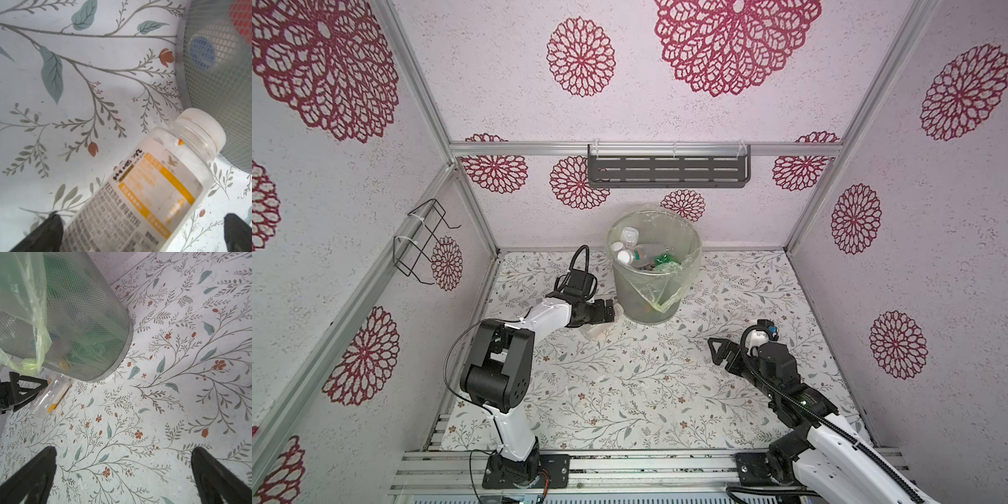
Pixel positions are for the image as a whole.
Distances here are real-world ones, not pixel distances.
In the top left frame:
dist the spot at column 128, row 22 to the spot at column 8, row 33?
9.0 centimetres.
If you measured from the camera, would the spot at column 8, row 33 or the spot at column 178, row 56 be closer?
The spot at column 8, row 33.
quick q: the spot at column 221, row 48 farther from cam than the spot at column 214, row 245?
Nope.
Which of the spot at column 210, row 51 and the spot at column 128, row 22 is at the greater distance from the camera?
The spot at column 128, row 22.
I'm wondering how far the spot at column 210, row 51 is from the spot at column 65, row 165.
13.2 centimetres.
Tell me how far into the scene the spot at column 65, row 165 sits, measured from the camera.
13.9 centimetres.
